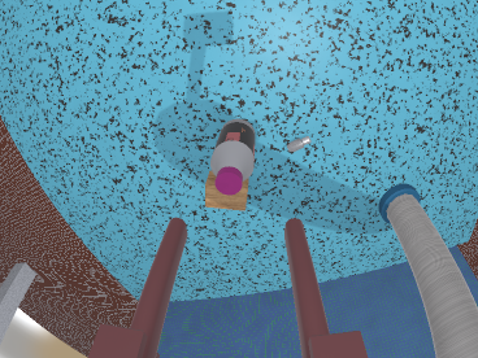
Looking at the image, how far left or right of the fingertips is the bottle at (233, 156) (cm)? Round it. Tell me briefly.
About 1 centimetre left.
Looking at the image, how far left or right of the fingertips is the block at (225, 200) (cm)? Round it. Tell me briefly.
About 3 centimetres left.
Looking at the image, how far left or right of the fingertips is the plug at (298, 144) (cm)? Round it. Tell me briefly.
About 8 centimetres right.
Looking at the image, how far left or right of the fingertips is the spot at (316, 195) (cm)? Round it. Tell me briefly.
About 13 centimetres right.
Looking at the image, how far left or right of the fingertips is the spot at (373, 153) (cm)? Round it. Tell me briefly.
About 22 centimetres right.
Tell me the distance from the viewpoint to the bottle at (233, 156). Measure in cm. Round it. Tell me briefly.
Around 29 centimetres.
how far ahead along the gripper direction is the block at (225, 200)
Measure in cm. Round it. Tell me briefly.
Roughly 21 centimetres ahead of the tips.
